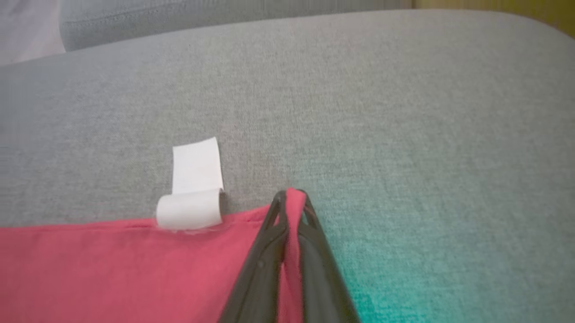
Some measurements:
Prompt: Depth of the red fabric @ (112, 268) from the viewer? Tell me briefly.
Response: Maybe 3.8 inches.

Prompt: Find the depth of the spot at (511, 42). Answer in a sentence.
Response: The depth is 6.6 inches.

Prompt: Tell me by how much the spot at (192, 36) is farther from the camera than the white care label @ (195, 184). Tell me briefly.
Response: Just about 2.7 inches.

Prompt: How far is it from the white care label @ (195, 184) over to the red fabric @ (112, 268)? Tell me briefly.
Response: Straight line: 2.0 inches.

